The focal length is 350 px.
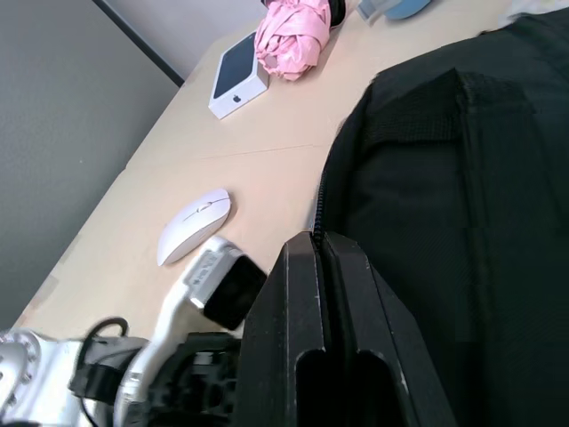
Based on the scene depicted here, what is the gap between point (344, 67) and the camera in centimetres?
40.4

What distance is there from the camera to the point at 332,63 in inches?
16.83

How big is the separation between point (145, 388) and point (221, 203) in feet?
0.78

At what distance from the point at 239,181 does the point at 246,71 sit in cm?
20.4

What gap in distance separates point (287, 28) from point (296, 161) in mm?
194

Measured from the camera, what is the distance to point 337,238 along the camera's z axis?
0.295 feet

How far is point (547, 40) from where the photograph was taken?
0.614 ft

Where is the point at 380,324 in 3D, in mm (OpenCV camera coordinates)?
(17, 20, 62)

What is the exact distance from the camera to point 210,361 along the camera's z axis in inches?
6.46

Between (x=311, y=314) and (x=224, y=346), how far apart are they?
0.12 m

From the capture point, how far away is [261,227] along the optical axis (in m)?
0.34

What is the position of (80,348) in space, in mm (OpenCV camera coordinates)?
(-120, 80, 203)

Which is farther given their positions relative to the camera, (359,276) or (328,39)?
(328,39)

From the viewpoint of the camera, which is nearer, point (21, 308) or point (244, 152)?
point (244, 152)

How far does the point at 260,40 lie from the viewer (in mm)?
453

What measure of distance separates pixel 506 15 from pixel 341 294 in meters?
0.32

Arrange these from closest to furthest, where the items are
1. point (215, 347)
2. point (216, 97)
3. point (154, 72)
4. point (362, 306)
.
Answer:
point (362, 306)
point (215, 347)
point (216, 97)
point (154, 72)

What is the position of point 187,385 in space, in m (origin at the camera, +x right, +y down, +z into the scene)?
(-0.045, 0.079, 0.158)

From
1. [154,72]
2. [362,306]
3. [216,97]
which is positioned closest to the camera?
[362,306]

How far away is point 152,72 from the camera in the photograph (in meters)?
0.83

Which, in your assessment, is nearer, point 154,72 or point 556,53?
point 556,53

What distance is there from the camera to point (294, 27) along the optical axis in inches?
17.01

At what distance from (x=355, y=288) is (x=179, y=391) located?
0.12 meters
